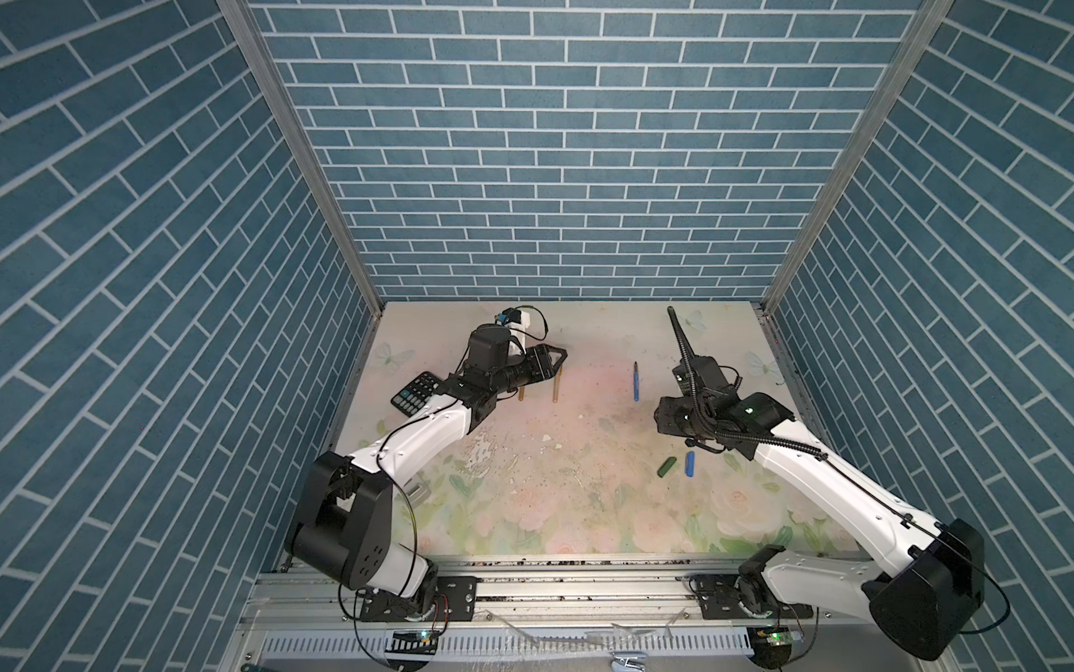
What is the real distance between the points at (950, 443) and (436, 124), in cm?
112.9
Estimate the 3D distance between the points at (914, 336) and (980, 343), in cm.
11.6
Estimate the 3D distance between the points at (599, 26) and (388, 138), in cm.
48.4
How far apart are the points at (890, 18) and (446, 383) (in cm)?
101.3
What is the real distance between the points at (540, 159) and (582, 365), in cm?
51.3
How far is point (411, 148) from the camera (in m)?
0.91
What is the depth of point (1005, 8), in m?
0.62
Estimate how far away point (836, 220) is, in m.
0.98
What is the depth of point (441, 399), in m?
0.60
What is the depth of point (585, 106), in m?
0.84
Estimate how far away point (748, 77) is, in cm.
80.5
